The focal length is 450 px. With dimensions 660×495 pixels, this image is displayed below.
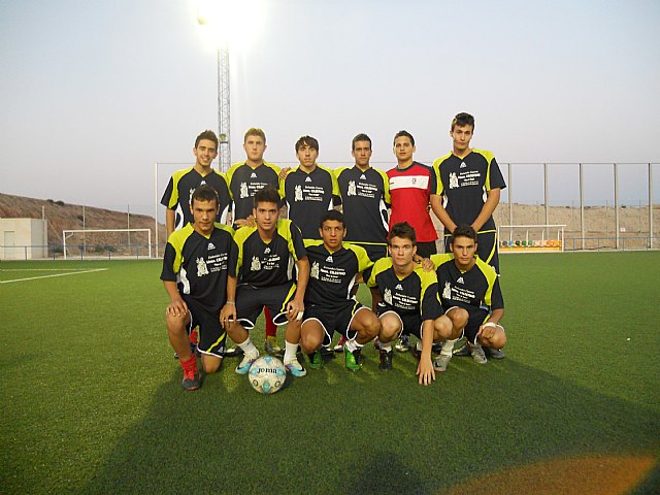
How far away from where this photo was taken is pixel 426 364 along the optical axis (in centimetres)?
280

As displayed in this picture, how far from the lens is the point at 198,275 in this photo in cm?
315

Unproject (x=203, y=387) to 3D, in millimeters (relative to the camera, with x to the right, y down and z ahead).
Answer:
(-789, 873, 2795)

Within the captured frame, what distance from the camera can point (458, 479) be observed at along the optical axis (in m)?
1.66

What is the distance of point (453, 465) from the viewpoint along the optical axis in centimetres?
175

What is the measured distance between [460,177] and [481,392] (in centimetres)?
184

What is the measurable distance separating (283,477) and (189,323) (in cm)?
164

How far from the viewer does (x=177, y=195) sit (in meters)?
3.94

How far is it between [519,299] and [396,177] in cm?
332

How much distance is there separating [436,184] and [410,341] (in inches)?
56.3

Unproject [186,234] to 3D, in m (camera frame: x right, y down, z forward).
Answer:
(-1.01, -0.09, 3.15)

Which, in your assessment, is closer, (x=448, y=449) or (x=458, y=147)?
(x=448, y=449)

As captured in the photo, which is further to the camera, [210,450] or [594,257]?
[594,257]

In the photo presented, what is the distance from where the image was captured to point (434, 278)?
3.14 m

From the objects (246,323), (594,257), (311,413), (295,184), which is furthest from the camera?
(594,257)

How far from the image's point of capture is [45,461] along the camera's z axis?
6.03ft

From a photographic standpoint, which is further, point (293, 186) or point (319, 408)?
point (293, 186)

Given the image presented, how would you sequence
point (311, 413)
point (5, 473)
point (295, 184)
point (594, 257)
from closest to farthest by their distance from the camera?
point (5, 473), point (311, 413), point (295, 184), point (594, 257)

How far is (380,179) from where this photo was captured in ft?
13.4

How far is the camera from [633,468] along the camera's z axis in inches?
67.2

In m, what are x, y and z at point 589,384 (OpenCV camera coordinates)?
(1.55, 0.82, 2.67)

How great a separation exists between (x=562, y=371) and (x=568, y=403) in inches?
23.5

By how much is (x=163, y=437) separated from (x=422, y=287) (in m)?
1.89
